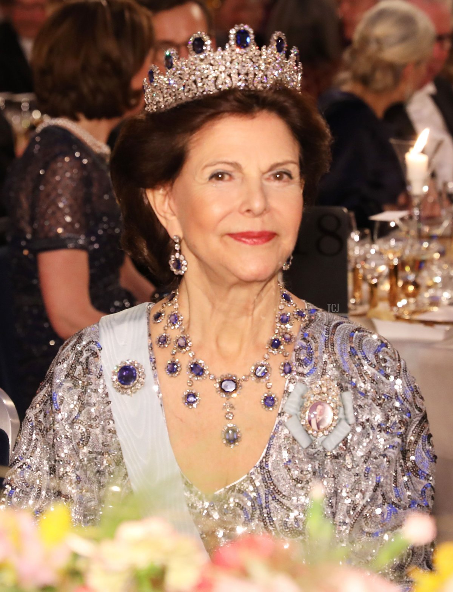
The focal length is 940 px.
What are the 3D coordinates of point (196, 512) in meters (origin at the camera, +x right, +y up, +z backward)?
(-0.06, -0.41, -1.78)

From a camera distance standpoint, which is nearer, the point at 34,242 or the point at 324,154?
the point at 324,154

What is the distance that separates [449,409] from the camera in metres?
2.54

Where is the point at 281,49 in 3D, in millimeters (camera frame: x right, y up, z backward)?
(120, 537, -2043)

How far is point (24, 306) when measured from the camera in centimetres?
325

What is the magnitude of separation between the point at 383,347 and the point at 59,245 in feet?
5.03

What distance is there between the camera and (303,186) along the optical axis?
202cm

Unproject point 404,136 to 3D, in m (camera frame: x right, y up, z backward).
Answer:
(1.02, 0.91, -5.36)

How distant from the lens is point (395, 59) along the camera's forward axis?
4.68 m

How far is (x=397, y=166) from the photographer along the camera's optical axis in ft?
15.0

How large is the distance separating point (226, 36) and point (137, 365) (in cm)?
513

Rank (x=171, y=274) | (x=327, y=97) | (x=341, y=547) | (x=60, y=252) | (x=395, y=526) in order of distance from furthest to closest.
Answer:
1. (x=327, y=97)
2. (x=60, y=252)
3. (x=171, y=274)
4. (x=395, y=526)
5. (x=341, y=547)

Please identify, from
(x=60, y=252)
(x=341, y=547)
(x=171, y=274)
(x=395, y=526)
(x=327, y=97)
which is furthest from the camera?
(x=327, y=97)

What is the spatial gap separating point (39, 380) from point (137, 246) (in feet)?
4.03

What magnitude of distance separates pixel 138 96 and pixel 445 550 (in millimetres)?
2987

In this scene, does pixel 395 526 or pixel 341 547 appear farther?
pixel 395 526

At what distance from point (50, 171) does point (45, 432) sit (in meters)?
1.48

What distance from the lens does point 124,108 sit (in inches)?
138

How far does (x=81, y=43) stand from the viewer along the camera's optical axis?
3.32 metres

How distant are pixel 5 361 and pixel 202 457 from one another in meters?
1.51

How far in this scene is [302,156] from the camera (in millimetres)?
2006

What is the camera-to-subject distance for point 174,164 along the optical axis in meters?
1.92

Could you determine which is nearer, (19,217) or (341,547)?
(341,547)
